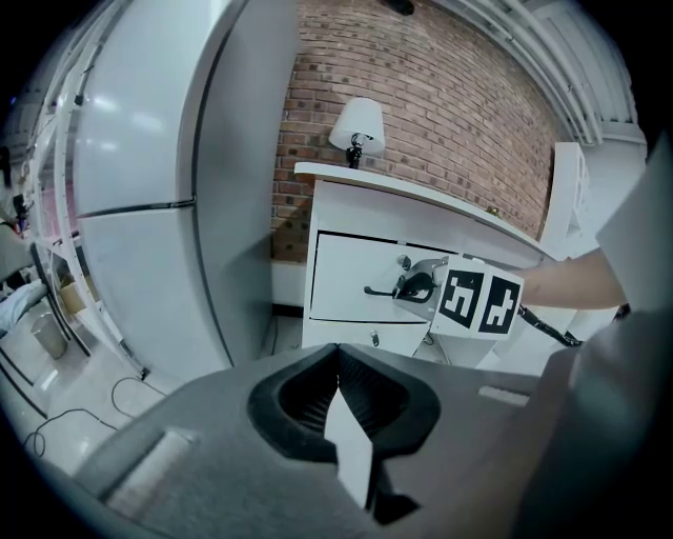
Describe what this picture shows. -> A wide-angle view past a dark gripper shows a person's arm and a second device with black-and-white markers near a piece of furniture with drawers, with a tall two-door appliance to the left and a wall behind.
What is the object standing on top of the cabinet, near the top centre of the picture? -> It is a table lamp with a pale shade and a dark base.
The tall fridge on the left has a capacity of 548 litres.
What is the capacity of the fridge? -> The fridge has a capacity of 548 litres.
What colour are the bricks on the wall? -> Reddish brown
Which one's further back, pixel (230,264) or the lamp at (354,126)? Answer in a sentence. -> For pixel (230,264) versus the lamp at (354,126), the deeper object is the lamp at (354,126).
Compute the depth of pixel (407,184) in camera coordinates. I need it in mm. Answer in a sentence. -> Seen from the camera, pixel (407,184) lies at a depth of 182 mm.
